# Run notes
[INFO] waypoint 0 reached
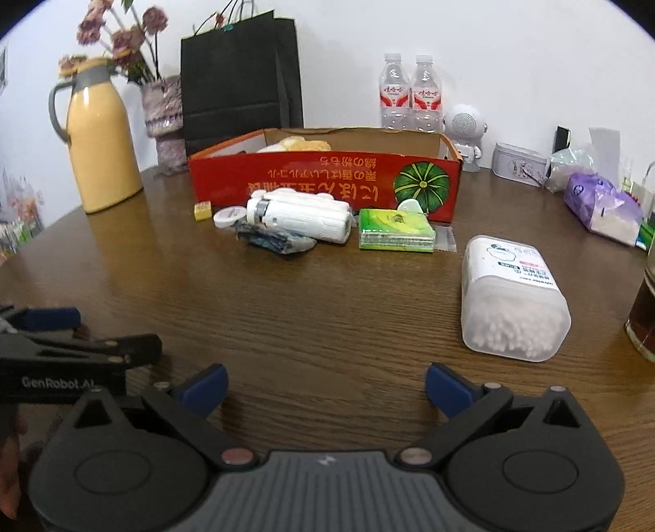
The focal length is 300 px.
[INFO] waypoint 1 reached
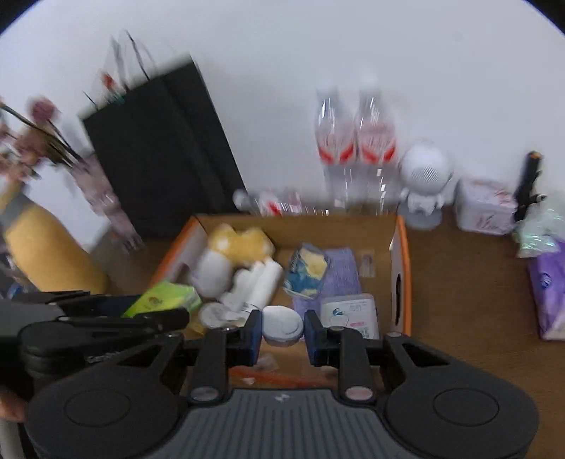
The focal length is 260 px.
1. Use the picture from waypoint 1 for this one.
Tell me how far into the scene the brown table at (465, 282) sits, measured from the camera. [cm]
31 centimetres.
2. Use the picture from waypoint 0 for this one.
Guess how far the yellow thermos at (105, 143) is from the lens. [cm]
39 centimetres.
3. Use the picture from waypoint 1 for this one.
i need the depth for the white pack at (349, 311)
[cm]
27 centimetres.
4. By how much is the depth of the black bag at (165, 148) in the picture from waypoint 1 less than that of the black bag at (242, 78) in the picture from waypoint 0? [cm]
10 centimetres.
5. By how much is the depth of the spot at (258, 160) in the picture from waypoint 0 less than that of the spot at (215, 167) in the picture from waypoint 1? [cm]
12 centimetres.
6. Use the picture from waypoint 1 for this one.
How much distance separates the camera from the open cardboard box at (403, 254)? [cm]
29 centimetres.
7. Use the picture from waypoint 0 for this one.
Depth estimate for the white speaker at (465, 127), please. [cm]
46 centimetres.
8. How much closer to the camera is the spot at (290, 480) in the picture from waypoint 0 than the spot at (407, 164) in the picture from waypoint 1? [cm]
29 centimetres.
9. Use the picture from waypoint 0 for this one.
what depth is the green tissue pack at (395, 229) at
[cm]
25 centimetres.
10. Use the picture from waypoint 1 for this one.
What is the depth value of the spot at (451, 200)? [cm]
41 centimetres.
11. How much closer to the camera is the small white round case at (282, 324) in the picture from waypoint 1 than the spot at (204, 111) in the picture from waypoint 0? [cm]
39 centimetres.
